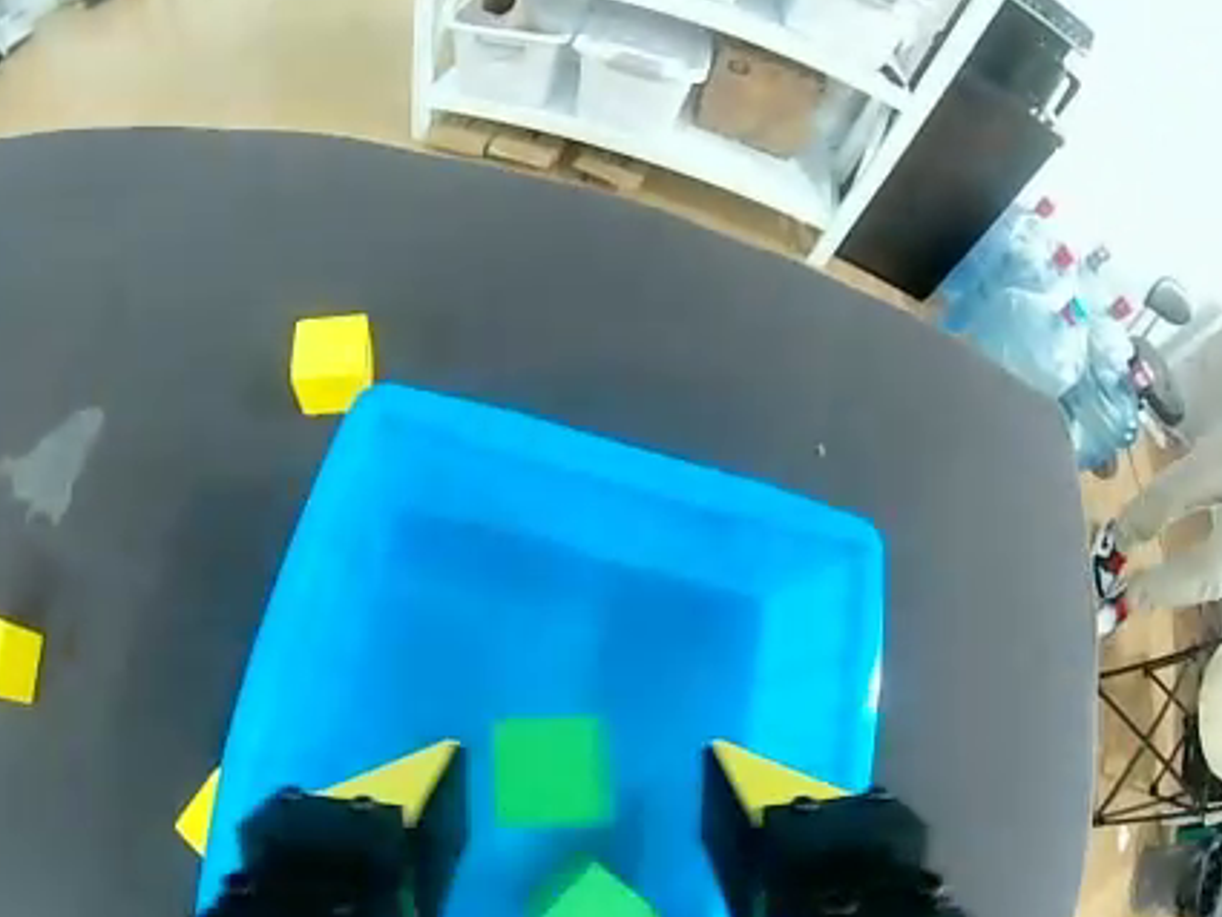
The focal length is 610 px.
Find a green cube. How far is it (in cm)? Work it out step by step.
Position in the image: (556, 766)
Edges: (495, 770), (608, 770)
Apparent span = 608 - 495 = 113 px
Physical span ≈ 3.4 cm
Depth = focal length · physical span / apparent span = 610 · 3.4 / 113 = 18.4 cm
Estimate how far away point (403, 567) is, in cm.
21.1
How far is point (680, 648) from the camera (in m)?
0.225
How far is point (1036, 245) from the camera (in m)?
1.083
